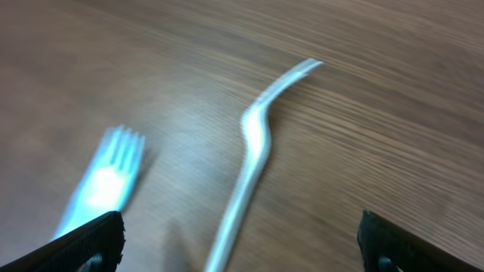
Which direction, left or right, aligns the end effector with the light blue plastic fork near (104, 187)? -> left
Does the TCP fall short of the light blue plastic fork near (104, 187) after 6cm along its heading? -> no
